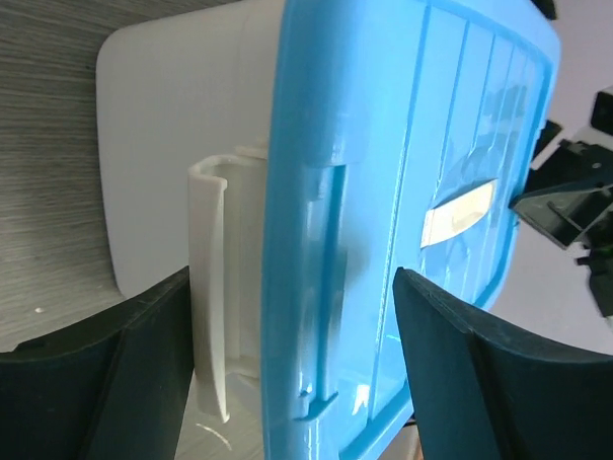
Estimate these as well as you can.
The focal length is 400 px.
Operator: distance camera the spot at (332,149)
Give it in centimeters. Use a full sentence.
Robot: From where the picture was taken, the spot at (332,149) is about 11.1 cm away.
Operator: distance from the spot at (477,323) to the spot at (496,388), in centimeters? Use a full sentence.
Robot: A string stretched from the spot at (477,323) to the spot at (496,388) would measure 2.3 cm.
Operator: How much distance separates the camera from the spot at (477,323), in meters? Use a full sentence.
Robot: Looking through the camera, the spot at (477,323) is about 0.090 m away.
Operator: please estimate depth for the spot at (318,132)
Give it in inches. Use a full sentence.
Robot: The spot at (318,132) lies at roughly 4.3 in from the camera.
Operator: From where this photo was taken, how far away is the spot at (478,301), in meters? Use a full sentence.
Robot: The spot at (478,301) sits 0.334 m from the camera.
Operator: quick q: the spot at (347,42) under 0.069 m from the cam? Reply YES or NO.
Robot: NO.
